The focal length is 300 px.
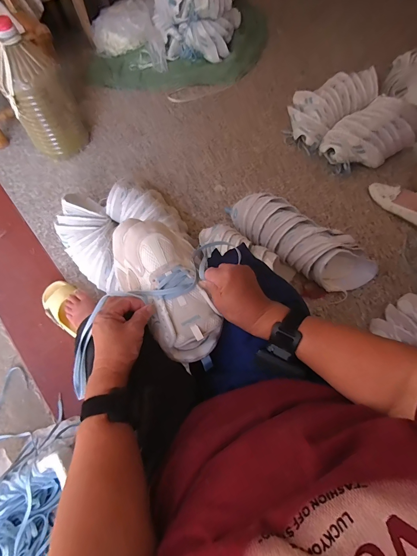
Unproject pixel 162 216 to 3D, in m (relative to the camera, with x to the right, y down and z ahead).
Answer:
(-0.135, -0.180, 0.864)

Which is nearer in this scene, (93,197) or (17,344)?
(17,344)

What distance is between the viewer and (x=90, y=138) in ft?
3.851

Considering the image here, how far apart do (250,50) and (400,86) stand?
0.683 metres

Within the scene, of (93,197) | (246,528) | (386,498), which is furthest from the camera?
(93,197)

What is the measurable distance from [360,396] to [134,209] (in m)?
0.748

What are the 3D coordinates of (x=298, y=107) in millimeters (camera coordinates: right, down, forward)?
(350, -664, 1160)

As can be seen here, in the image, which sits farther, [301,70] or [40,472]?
[301,70]

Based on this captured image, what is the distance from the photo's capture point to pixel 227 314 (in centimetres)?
40.5

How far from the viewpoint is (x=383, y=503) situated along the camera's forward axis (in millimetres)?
190

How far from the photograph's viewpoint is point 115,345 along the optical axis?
368 millimetres

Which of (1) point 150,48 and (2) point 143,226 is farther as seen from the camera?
(1) point 150,48

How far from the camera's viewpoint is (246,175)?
3.712 ft

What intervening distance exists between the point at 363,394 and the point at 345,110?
1.173m

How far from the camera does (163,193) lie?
1.092 m

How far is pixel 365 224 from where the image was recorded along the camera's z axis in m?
1.043

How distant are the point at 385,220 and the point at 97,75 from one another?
1.332 m

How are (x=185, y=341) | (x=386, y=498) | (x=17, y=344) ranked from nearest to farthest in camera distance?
(x=386, y=498)
(x=185, y=341)
(x=17, y=344)

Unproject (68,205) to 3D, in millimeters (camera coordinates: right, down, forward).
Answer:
(-410, -212, 871)

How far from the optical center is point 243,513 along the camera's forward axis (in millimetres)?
240

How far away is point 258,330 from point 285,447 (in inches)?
5.85

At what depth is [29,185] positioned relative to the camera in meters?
1.073

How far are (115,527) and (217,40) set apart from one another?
1.662m
